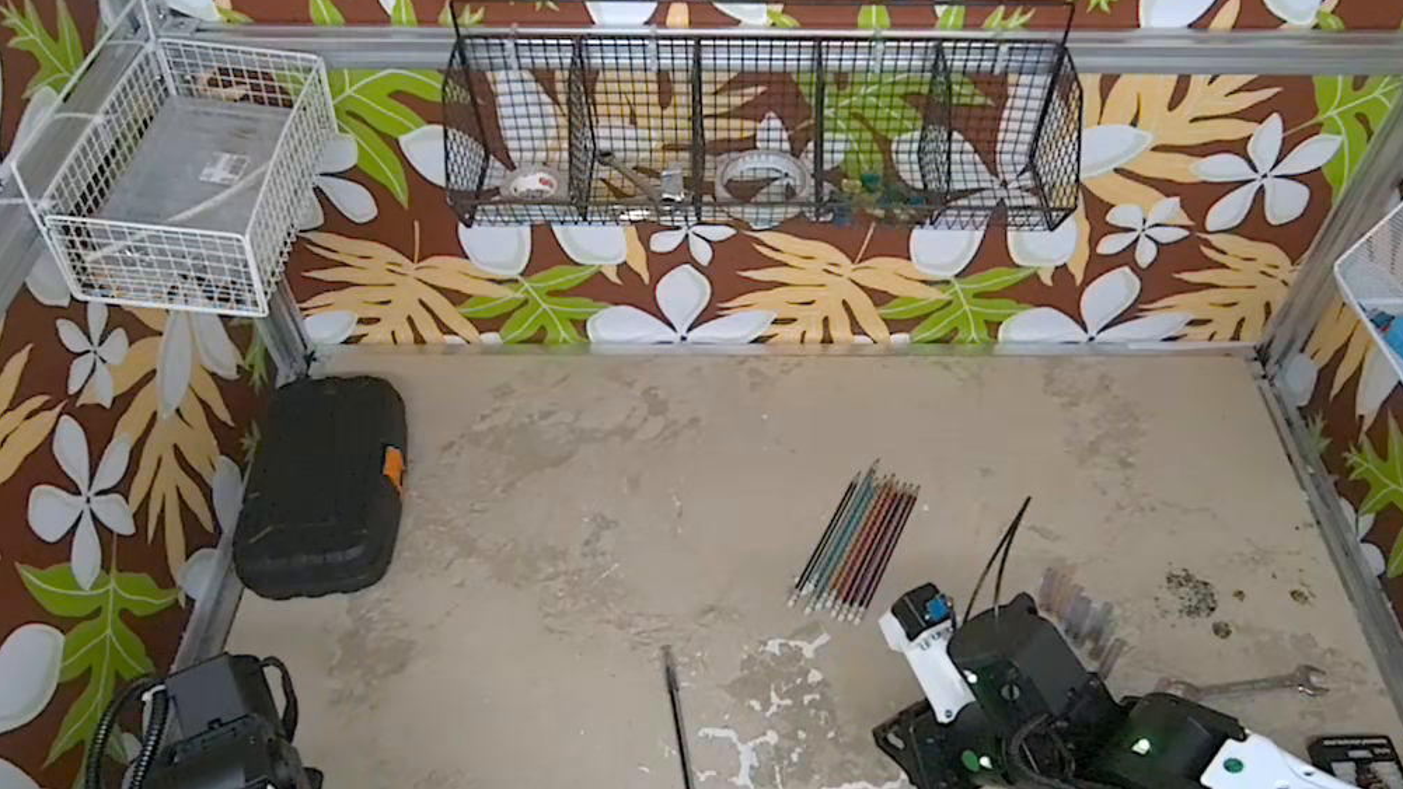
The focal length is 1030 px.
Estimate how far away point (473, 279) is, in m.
1.190
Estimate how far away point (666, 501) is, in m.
1.098
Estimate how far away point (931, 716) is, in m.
0.718
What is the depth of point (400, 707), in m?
0.962
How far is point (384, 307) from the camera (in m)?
1.226
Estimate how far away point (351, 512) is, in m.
1.004
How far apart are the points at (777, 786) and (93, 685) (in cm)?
59.6
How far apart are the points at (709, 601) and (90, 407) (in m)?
0.577
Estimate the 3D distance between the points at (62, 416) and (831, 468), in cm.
71.4
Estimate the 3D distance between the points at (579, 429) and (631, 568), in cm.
19.7
